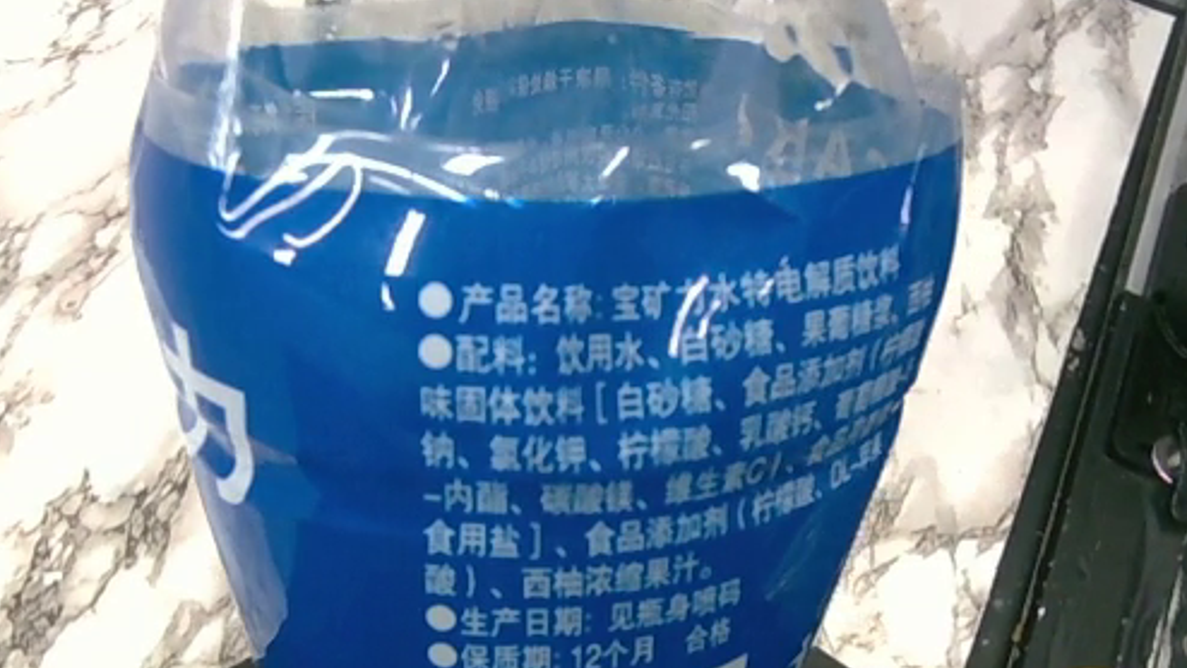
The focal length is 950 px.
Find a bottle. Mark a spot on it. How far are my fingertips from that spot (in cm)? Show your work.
Where the fingertips would meet: at (556, 585), depth: about 14.9 cm
Bottle: at (546, 191), depth: about 5.3 cm
Ahead = object depth - fingertip depth = 5.3 - 14.9 = -9.6 cm
Right of the fingertips: about 0.4 cm
Down from the fingertips: about -3.4 cm
Distance = sqrt(ahead^2 + right^2 + down^2) = sqrt((-9.6)^2 + 0.4^2 + (-3.4)^2) = 10.2 cm
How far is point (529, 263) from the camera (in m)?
0.05
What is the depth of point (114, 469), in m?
0.45
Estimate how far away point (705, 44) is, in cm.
6.1
